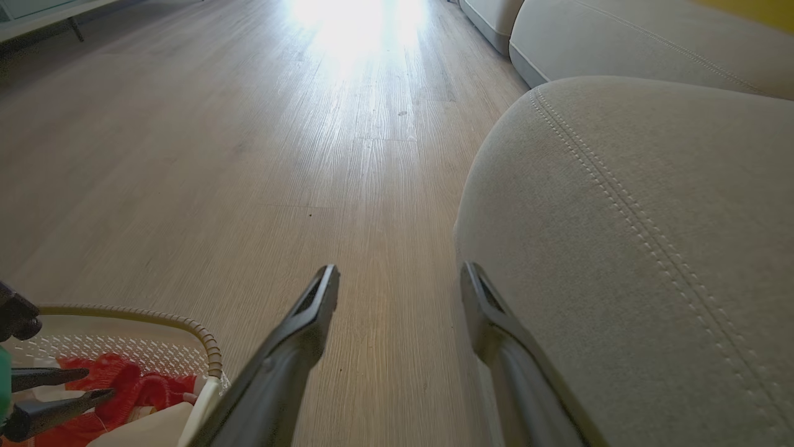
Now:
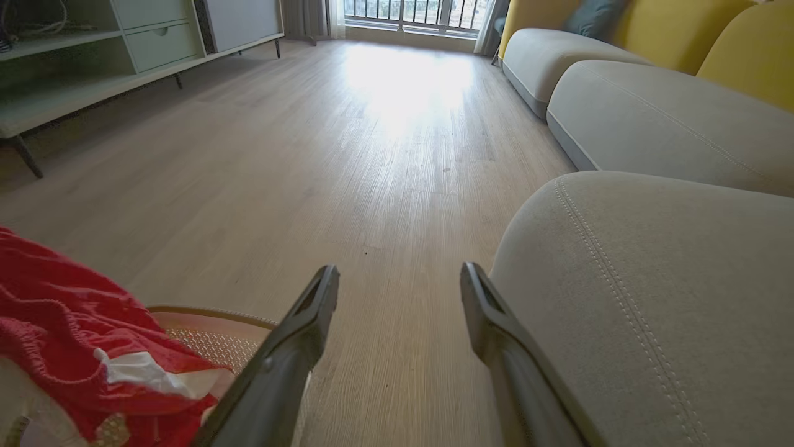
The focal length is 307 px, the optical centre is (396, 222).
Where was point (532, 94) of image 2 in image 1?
[493, 27]
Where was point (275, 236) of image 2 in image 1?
[196, 203]
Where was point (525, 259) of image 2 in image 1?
[496, 199]
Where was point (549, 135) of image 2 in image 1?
[513, 72]
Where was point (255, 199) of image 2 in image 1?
[171, 162]
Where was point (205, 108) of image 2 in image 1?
[109, 61]
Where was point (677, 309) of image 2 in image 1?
[737, 245]
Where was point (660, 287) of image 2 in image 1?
[704, 214]
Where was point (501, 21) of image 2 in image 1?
out of view
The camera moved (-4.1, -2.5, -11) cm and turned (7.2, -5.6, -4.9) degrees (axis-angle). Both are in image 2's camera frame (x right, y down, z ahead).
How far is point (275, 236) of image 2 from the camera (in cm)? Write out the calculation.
Same point in image 1: (196, 203)
Lens distortion: small
Without the rotation = (196, 203) rotated by (-7.2, 5.6, 4.9) degrees = (237, 227)
Shift in x = 237 - 275 = -38 px
Pixels from centre = 237 - 396 = -159 px
Depth = (focal length * move right - pixels from centre * move ahead) / shift = (307 * (-4.1) - (-159) * (-11)) / (-38) = (-1258.7 - 1749) / (-38) = -3007.7 / (-38) = 79.1 cm
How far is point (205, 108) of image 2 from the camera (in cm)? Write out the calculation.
Same point in image 1: (109, 61)
Lens distortion: too large to triangulate
Depth by eye: about 145.1 cm
